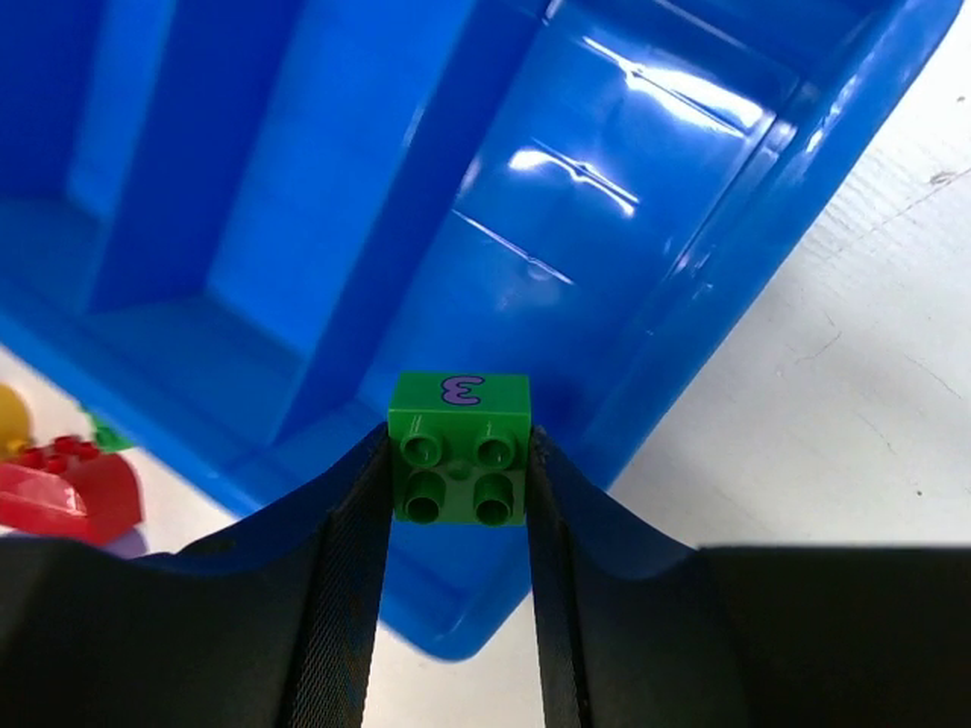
Looking at a transparency of this image from the side where it reads correctly, is the blue tray located at (275, 205) to the right or left?
=> left
Would nudging the camera leftward bring the blue tray located at (275, 205) closer to the middle of the view?
=> yes
